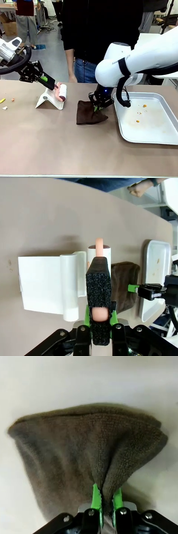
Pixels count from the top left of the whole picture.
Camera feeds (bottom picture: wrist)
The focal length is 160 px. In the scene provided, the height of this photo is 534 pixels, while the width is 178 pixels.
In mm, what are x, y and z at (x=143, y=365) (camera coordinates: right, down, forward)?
(44, -65, 118)

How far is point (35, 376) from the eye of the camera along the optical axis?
14.7 cm

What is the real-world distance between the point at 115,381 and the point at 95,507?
10.0cm

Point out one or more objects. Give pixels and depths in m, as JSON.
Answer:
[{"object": "cloth", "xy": [87, 447], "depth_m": 0.147}]

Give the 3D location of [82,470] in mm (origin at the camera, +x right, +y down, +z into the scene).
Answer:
(-7, 25, 159)

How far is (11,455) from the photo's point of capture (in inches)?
7.93

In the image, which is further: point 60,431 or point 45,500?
point 45,500

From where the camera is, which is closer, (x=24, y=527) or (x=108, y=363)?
(x=108, y=363)

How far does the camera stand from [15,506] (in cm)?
25.3

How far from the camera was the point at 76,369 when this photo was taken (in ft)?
0.440

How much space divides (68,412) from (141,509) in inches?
5.36

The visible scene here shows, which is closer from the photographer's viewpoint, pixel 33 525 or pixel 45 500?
pixel 45 500

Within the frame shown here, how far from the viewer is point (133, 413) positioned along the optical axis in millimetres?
133

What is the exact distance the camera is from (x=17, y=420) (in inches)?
6.87

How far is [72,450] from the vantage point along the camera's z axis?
157mm

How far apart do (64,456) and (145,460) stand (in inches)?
3.12

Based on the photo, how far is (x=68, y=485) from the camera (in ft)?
0.570
